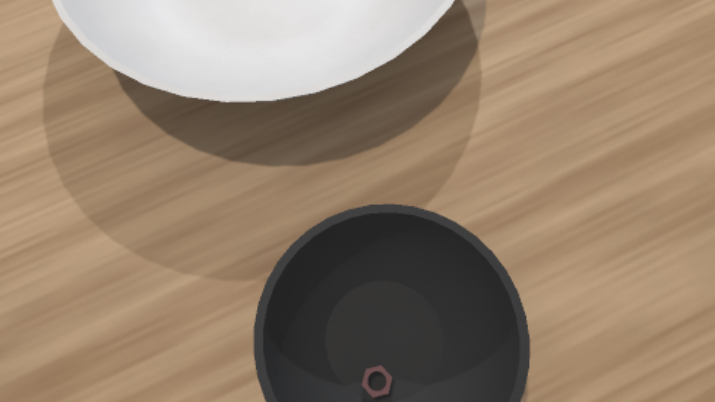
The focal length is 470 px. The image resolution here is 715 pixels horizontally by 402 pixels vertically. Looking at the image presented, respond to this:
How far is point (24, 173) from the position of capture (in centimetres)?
20.0

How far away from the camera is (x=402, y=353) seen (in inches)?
6.77

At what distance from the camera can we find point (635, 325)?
180mm

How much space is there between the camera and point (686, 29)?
0.224 m

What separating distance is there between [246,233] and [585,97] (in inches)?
6.22

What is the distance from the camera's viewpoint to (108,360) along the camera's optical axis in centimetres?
17.4

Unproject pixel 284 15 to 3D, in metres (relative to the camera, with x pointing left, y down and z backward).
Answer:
(0.034, -0.087, -0.223)

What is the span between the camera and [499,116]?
21.0cm

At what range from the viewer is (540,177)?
0.200 metres

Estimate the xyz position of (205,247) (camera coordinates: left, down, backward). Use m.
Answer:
(0.062, 0.019, -0.189)

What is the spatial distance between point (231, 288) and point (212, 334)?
18mm

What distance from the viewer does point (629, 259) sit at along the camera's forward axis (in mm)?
188

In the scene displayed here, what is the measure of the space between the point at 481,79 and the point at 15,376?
0.226 meters
